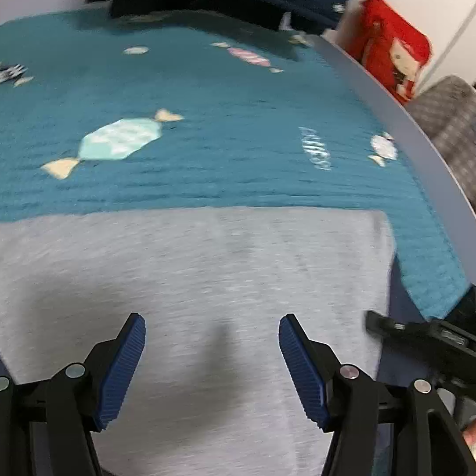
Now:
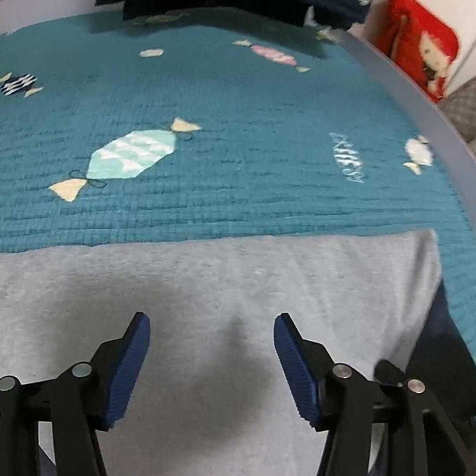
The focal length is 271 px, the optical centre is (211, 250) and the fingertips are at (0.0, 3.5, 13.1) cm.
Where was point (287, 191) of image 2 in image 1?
[261, 174]
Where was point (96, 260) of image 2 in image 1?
[91, 224]
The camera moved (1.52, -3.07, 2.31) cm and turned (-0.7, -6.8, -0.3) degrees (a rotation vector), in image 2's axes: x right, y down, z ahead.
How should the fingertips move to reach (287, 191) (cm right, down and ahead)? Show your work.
In image 1: (261, 174)
Lens distortion: small
Corrected for the turn = (261, 174) rotated by (0.7, 6.8, 0.3) degrees = (296, 168)
Disparity in y = 168 - 191 = -23 px
Pixels from centre = 168 - 250 = -82 px
Depth = (focal length * move down - pixels from centre * move ahead) / disparity = (271 * (-3.07) - (-82) * 2.31) / (-23) = (-831.97 - (-189.42)) / (-23) = -642.55 / (-23) = 27.9 cm
Right of the camera: about 8.3 cm
Down from the camera: about -6.4 cm
Offset = (right, down, depth) - fingertips = (8.3, -6.4, 27.9) - (0.0, 3.5, 13.1) = (8.3, -9.9, 14.8) cm
Is that point where the fingertips would close? no
